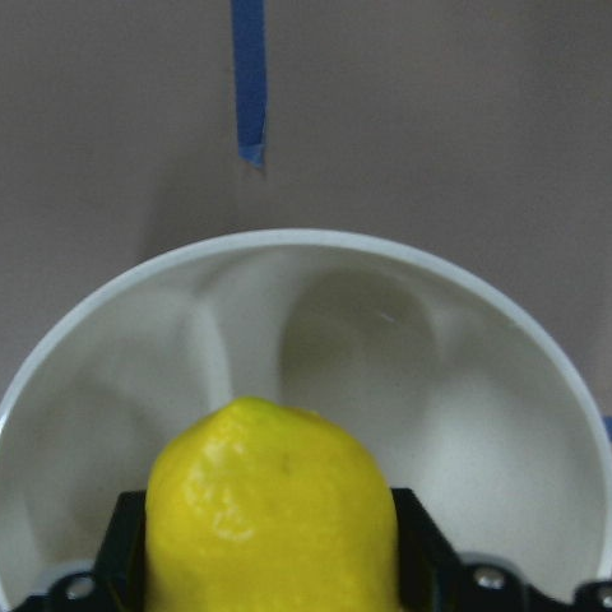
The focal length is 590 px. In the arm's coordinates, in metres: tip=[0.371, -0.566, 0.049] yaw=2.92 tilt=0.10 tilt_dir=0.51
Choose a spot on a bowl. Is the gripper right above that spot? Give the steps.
Bowl: at (369, 332)
Where the gripper would land: (264, 438)
Error right in the picture ≈ 0.035 m
Error up in the picture ≈ 0.040 m
Picture right, in the arm's axes = (cos(yaw), sin(yaw)) = (cos(2.92), sin(2.92)) = (-0.976, 0.220)
Picture up, in the arm's axes = (-sin(yaw), cos(yaw)) = (-0.220, -0.976)
Move = error right × picture right + error up × picture up = 0.035 × (-0.976, 0.220) + 0.040 × (-0.220, -0.976) = (-0.043, -0.031) m
Target = tip + move = (0.371, -0.566) + (-0.043, -0.031) = (0.328, -0.597) m
Distance to move = √((-0.043)² + (-0.031)²) = 0.053 m
Lined up (within 0.02 m)? 0.053 ≥ 0.02, so no
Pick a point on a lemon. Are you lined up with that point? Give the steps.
Lemon: at (270, 509)
Where the gripper would land: (264, 438)
Error right in the picture ≈ 0.001 m
Error up in the picture ≈ 0.021 m (measured parallel to the ground, though from here the point appears below the landing spot)
Picture right, in the arm's axes = (cos(yaw), sin(yaw)) = (cos(2.92), sin(2.92)) = (-0.976, 0.220)
Picture up, in the arm's axes = (-sin(yaw), cos(yaw)) = (-0.220, -0.976)
Move = error right × picture right + error up × picture up = 0.001 × (-0.976, 0.220) + 0.021 × (-0.220, -0.976) = (-0.006, -0.020) m
Target = tip + move = (0.371, -0.566) + (-0.006, -0.020) = (0.365, -0.586) m
Distance to move = √((-0.006)² + (-0.020)²) = 0.021 m
Lined up (within 0.02 m)? 0.021 ≥ 0.02, so no
